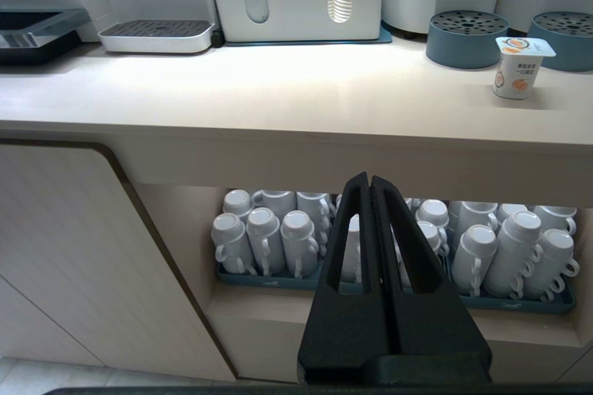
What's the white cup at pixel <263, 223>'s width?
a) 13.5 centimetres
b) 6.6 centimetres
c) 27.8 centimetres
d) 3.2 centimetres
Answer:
b
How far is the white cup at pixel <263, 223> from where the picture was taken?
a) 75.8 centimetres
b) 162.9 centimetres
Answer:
a
